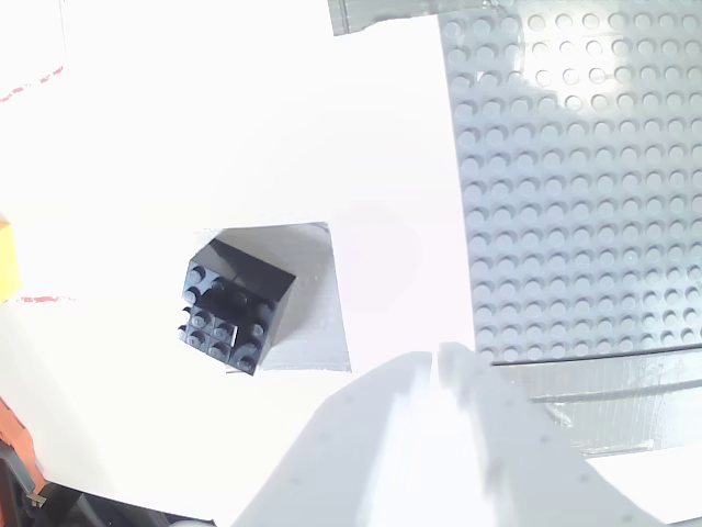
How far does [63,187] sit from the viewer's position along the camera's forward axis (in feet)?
0.674

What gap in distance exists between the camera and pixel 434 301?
196mm

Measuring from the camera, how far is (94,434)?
25.7 cm

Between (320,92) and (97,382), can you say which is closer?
(320,92)

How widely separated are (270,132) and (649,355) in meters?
0.149

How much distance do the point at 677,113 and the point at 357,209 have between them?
0.348 feet

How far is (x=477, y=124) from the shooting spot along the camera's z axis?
0.172m

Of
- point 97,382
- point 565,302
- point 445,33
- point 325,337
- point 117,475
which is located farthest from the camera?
point 117,475

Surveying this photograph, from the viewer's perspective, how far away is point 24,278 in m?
0.228

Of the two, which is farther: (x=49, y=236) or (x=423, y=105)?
(x=49, y=236)

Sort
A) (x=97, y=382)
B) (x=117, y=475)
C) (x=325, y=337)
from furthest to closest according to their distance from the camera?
(x=117, y=475) > (x=97, y=382) > (x=325, y=337)

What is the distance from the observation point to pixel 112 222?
207 mm

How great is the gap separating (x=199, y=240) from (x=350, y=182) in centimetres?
6.0

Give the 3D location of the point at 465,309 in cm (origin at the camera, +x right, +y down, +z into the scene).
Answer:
(2.6, 2.2, 19.5)

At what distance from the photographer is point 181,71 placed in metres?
0.181

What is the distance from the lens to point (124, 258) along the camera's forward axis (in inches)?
8.35

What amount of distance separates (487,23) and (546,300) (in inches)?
3.50

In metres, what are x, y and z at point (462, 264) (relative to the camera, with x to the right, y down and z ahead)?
(0.024, 0.007, 0.189)

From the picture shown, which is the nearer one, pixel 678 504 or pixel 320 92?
pixel 320 92

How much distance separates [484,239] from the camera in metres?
0.185

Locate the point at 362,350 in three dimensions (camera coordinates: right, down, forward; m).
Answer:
(-0.008, 0.038, 0.208)

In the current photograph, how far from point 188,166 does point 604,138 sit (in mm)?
135

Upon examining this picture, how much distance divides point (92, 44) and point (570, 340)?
199mm
